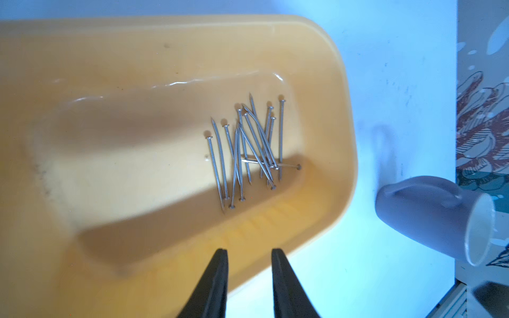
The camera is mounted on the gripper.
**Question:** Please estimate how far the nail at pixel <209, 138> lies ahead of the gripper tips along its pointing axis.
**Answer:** about 0.092 m

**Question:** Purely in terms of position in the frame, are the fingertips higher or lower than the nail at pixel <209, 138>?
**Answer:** lower

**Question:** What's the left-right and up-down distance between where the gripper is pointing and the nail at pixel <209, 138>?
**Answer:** left by 0.040 m, up by 0.027 m

